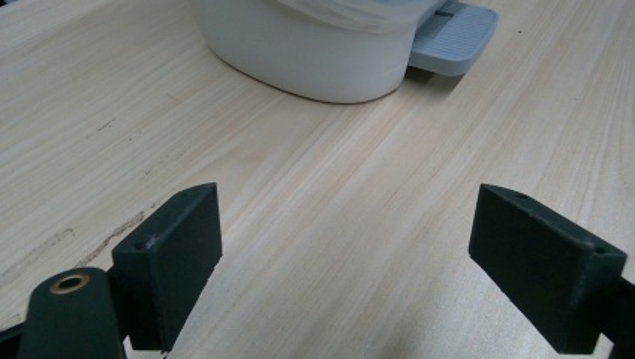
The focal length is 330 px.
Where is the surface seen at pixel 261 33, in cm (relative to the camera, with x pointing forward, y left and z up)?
(18.8, 3.3, 8.5)

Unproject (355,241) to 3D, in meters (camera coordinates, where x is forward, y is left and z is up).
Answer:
(0.157, -0.018, -0.030)

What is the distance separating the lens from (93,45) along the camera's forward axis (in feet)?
0.90

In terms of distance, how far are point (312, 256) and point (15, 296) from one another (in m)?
0.14

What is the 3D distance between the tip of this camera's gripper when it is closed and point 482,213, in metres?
0.04

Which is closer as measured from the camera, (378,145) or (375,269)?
(375,269)

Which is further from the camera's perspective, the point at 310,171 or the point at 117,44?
the point at 117,44

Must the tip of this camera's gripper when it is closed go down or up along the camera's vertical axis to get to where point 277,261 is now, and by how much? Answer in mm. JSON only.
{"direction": "down", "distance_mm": 31}

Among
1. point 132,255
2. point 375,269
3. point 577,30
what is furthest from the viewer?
point 577,30

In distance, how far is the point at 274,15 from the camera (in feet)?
0.56

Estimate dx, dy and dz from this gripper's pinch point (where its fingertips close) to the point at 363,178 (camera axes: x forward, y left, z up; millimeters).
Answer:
(64, -15, 8)

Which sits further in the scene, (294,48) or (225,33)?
(225,33)

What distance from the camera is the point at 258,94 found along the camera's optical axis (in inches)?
8.78

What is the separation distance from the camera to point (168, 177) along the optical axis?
186 millimetres

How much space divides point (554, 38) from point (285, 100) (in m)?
0.21

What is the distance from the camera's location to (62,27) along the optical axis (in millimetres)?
296

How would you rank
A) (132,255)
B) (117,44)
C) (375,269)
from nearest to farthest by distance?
(132,255), (375,269), (117,44)

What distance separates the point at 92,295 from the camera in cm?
5.8

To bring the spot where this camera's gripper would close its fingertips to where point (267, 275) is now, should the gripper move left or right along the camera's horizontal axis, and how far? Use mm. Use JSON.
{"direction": "left", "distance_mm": 33}

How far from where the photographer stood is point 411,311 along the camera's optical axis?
0.449 feet

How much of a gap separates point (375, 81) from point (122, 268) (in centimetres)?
16.9

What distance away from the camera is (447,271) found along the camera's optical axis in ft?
0.48

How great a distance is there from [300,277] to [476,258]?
0.254 feet

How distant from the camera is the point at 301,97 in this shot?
0.22 meters

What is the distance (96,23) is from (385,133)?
0.948 feet

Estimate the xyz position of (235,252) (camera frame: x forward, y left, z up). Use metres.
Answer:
(0.157, 0.040, -0.035)

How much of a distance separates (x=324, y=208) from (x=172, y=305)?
4.10 inches
